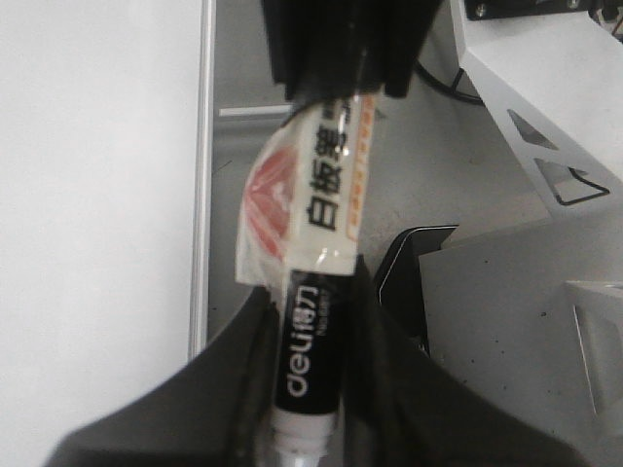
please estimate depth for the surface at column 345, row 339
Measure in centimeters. 10.7 centimeters
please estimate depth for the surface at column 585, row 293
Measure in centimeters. 43.4 centimeters
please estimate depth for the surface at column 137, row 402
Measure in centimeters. 6.9 centimeters
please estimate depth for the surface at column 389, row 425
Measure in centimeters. 6.8 centimeters
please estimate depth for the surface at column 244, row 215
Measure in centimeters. 12.3 centimeters
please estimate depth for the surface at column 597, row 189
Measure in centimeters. 45.9 centimeters
